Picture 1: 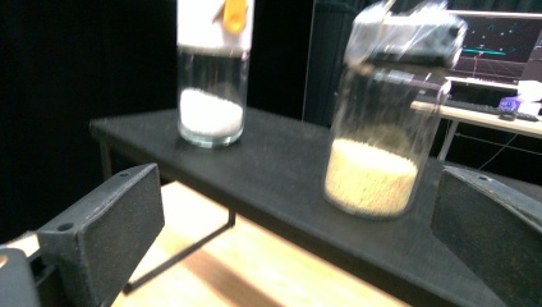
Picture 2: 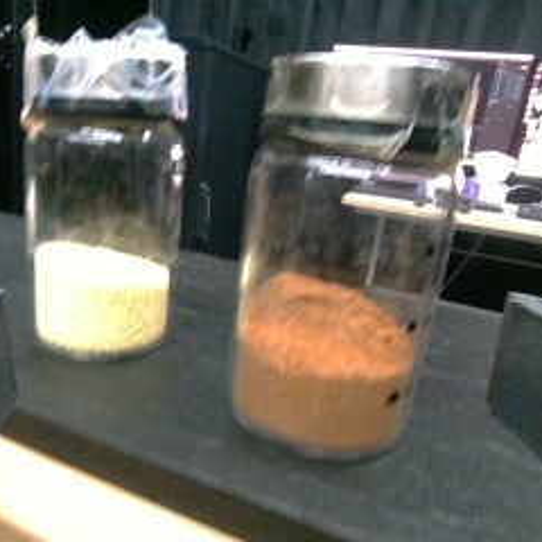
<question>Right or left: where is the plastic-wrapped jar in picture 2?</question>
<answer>left</answer>
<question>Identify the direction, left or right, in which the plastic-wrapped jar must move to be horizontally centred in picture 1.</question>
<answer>left</answer>
